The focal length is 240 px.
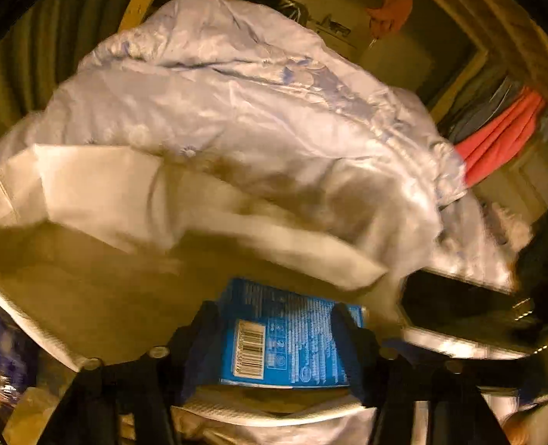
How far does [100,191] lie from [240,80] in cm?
33.2

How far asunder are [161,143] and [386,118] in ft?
1.81

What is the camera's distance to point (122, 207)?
0.603ft

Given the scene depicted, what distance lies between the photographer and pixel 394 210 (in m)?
0.31

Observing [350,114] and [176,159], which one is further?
[350,114]

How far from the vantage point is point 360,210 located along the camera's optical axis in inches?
12.33

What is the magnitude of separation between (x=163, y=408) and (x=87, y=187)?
20.5 cm

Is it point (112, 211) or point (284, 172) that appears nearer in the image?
point (112, 211)

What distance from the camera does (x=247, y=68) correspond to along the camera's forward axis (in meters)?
0.39

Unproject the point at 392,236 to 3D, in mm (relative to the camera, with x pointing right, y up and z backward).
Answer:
(153, -15, -282)

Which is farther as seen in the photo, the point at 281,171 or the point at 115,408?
the point at 281,171

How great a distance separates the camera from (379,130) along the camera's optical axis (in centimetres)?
42.8

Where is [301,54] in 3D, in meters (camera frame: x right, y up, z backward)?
(0.058, 0.375, -0.433)

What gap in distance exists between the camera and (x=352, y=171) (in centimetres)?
36.8

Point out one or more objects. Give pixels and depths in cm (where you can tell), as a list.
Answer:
- quilt (232, 79): 38.7 cm
- white bag (116, 199): 18.2 cm
- blue box (290, 342)

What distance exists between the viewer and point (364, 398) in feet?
0.19

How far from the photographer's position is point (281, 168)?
35.4cm

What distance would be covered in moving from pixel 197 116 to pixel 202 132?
0.05m
